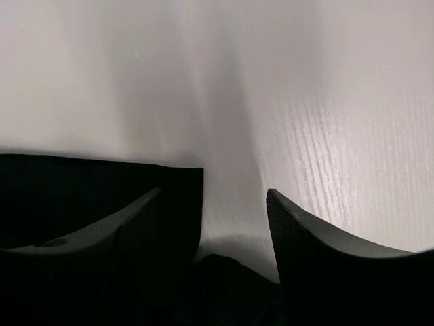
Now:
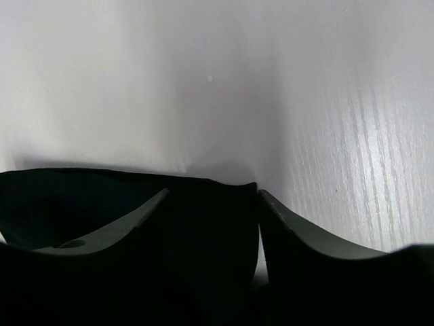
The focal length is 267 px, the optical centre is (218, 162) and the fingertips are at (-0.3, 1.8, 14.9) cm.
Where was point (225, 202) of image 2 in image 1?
[171, 184]
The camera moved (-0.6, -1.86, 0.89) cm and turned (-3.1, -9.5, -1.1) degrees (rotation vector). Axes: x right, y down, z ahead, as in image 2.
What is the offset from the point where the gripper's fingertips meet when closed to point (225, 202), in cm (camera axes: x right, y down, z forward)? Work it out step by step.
Same point in image 1: (171, 184)
Lens distortion: small
Corrected for the turn = (171, 184) rotated by (3.1, 9.5, 1.1) degrees = (216, 169)
Shift in y = 169 - 202 = -33 px
Pixels from centre = 169 - 162 = 7 px
Depth = (focal length · move down - pixels from centre · move ahead) / shift = (267 · (-1.86) - 7 · 0.89) / (-33) = (-496.62 - 6.23) / (-33) = -502.85 / (-33) = 15.2 cm
Right of the camera = (x - centre x) · depth / focal length = (225 - 218) · 15.2 / 267 = 0.4 cm
Down from the camera = (y - centre y) · depth / focal length = (202 - 162) · 15.2 / 267 = 2.3 cm
From the fingertips = (right, down, depth) - fingertips = (0.4, 2.3, 15.2) - (-0.3, 1.8, 14.9) = (0.7, 0.5, 0.3) cm
Would closing now pinch that exact spot? yes
